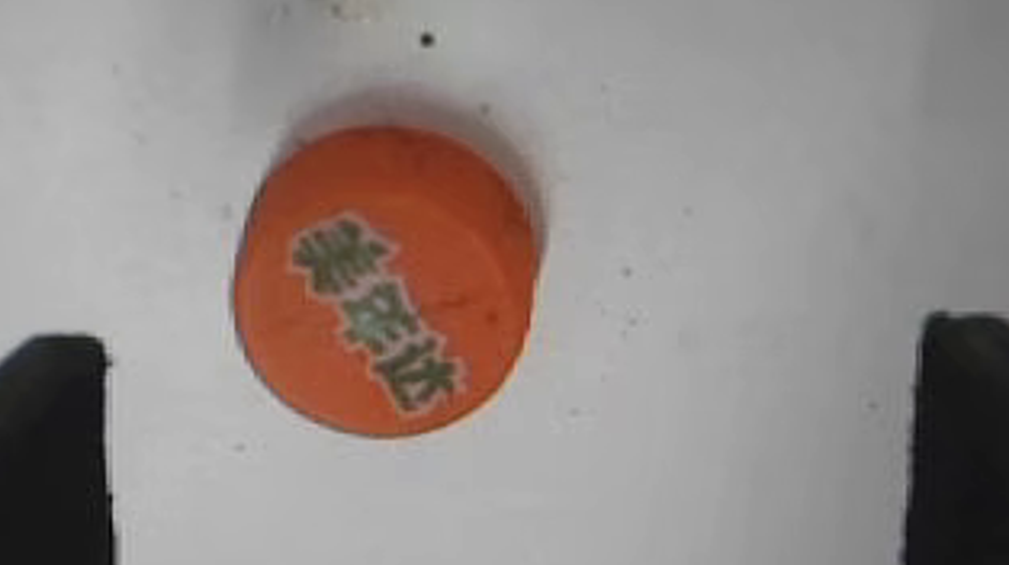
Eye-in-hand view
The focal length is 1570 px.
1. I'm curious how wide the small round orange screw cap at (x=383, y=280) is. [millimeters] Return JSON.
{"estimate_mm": 26}
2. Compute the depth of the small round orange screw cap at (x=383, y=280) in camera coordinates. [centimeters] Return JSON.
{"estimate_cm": 14.0}
